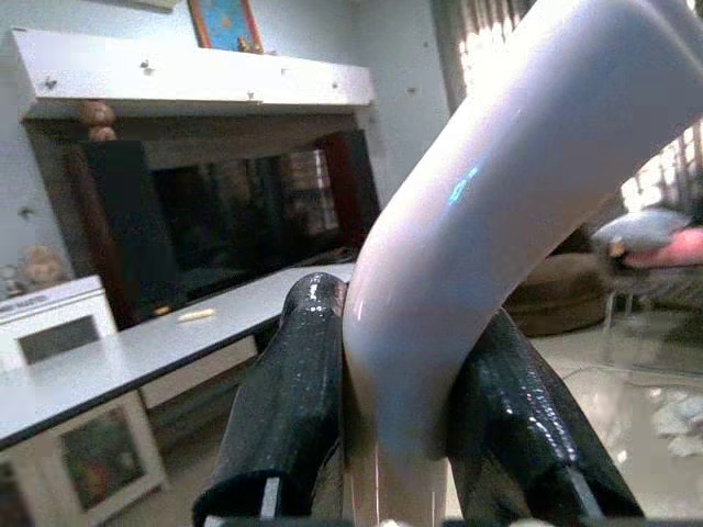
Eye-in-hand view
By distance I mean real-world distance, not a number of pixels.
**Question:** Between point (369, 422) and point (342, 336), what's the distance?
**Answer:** Approx. 1.4 cm.

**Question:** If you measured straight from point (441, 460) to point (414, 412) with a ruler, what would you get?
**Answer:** Approx. 1.3 cm.

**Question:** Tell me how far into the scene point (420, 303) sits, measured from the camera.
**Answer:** Approx. 6.2 cm.

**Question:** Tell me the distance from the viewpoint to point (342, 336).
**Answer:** Approx. 7.2 cm.

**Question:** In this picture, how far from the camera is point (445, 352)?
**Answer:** Approx. 6.4 cm.

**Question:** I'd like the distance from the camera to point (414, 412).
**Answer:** Approx. 6.8 cm.

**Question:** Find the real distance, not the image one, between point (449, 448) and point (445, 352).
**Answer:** Approx. 1.8 cm.

